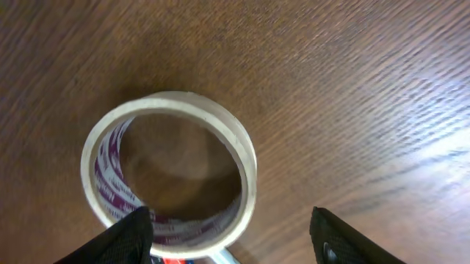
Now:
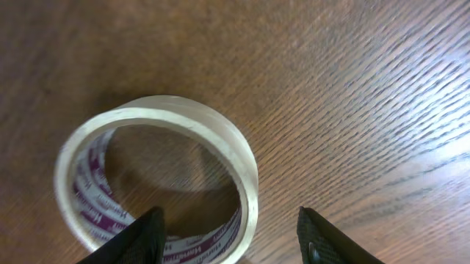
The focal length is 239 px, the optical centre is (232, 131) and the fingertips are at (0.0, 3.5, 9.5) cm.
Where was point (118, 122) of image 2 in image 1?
[143, 110]
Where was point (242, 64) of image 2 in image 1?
[250, 70]
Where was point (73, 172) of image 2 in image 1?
[96, 153]
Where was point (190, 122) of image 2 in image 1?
[205, 113]
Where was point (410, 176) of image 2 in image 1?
[388, 176]
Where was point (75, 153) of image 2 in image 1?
[100, 136]
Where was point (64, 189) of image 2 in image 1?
[87, 167]
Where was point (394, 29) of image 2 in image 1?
[378, 49]
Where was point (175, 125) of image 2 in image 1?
[192, 116]
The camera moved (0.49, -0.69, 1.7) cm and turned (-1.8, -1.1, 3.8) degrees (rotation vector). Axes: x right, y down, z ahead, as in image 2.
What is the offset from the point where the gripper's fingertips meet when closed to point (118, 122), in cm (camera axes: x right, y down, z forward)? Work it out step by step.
In image 1: (143, 110)
Lens distortion: small
Corrected for the turn = (143, 110) rotated by (1.8, 1.1, -3.8) degrees = (147, 108)
Shift in x = 147 - 118 = 29 px
Pixels from centre = 147 - 232 = -85 px
Depth = (focal length * move right - pixels from centre * move ahead) / shift = (239 * 0.49 - (-85) * 1.7) / 29 = (117.11 - (-144.5)) / 29 = 261.61 / 29 = 9.0 cm
Right of the camera = (x - centre x) * depth / focal length = (118 - 232) * 9.0 / 239 = -4.3 cm
Down from the camera = (y - centre y) * depth / focal length = (122 - 131) * 9.0 / 239 = -0.3 cm
From the fingertips = (right, down, depth) - fingertips = (-4.3, -0.3, 9.0) - (0.0, 3.5, 9.5) = (-4.3, -3.8, -0.5) cm
Between the fingers? no
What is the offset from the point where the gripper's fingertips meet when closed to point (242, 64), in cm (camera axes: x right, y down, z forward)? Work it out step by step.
In image 1: (250, 70)
Lens distortion: small
Corrected for the turn = (250, 70) rotated by (1.8, 1.1, -3.8) degrees = (250, 61)
Shift in x = 250 - 242 = 8 px, too small to triangulate
Estimated depth ~ 10.4 cm
Right of the camera = (x - centre x) * depth / focal length = (242 - 232) * 10.4 / 239 = 0.4 cm
Down from the camera = (y - centre y) * depth / focal length = (64 - 131) * 10.4 / 239 = -2.9 cm
From the fingertips = (right, down, depth) - fingertips = (0.4, -2.9, 10.4) - (0.0, 3.5, 9.5) = (0.4, -6.4, 0.9) cm
Between the fingers? no
